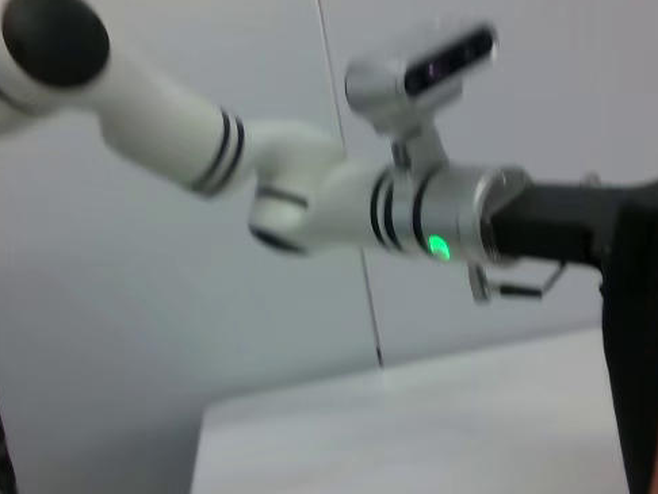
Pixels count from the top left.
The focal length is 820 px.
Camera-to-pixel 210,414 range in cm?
About 79.0 centimetres.
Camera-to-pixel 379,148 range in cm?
About 83.7 centimetres.
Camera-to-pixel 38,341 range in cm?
About 83.4 centimetres.
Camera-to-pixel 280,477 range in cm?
About 61.2 centimetres.
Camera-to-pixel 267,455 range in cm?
About 66.0 centimetres.
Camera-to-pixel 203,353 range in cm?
About 85.0 centimetres.
